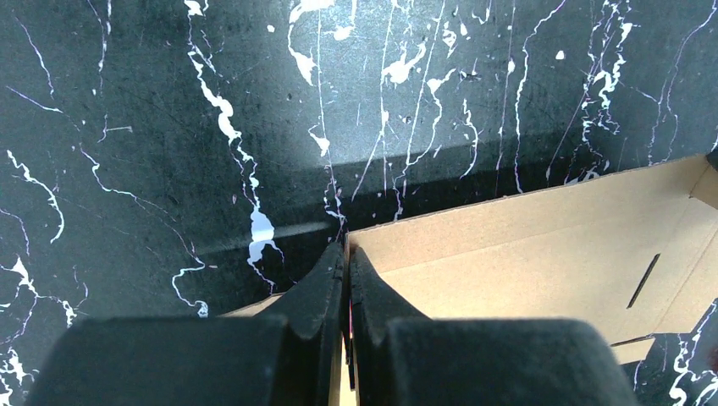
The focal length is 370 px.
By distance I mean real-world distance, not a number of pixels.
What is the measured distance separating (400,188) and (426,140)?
0.026 m

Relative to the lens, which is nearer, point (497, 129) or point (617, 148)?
point (497, 129)

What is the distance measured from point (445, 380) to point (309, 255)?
0.160 metres

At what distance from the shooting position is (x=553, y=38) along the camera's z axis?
0.563ft

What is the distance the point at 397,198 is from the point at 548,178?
89 millimetres

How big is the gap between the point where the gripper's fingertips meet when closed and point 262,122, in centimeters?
6.5

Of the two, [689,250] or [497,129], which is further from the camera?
[689,250]

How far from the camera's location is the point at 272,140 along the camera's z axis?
0.160 metres

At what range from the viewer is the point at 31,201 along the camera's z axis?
0.147 meters

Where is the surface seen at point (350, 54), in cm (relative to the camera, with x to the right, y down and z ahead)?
(-0.1, -6.4, 15.3)

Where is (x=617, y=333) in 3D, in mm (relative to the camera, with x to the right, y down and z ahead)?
(195, 94, 267)

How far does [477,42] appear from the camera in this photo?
0.164 meters

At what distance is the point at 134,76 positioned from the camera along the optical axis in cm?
13.8

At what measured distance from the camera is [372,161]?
0.175 meters

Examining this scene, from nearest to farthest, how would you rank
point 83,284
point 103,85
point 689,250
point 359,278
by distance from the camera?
point 359,278
point 103,85
point 83,284
point 689,250

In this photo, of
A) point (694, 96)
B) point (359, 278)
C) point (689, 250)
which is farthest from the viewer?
point (689, 250)

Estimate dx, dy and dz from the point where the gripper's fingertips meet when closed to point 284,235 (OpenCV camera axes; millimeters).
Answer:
(-31, -4, 29)

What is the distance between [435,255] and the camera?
0.567ft

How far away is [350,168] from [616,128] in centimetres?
15.3

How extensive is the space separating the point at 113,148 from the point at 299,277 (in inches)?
4.00

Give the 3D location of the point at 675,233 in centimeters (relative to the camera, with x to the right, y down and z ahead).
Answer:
(19.0, 1.6, 21.3)

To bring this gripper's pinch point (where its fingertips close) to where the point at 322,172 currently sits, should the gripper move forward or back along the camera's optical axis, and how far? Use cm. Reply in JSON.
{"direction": "forward", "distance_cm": 2.1}

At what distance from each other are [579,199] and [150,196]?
0.199 metres

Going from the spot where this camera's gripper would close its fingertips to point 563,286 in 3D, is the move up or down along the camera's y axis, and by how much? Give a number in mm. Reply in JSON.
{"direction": "down", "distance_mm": 30}

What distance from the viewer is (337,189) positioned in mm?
176

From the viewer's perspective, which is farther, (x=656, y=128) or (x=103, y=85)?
(x=656, y=128)

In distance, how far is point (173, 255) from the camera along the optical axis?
170 mm
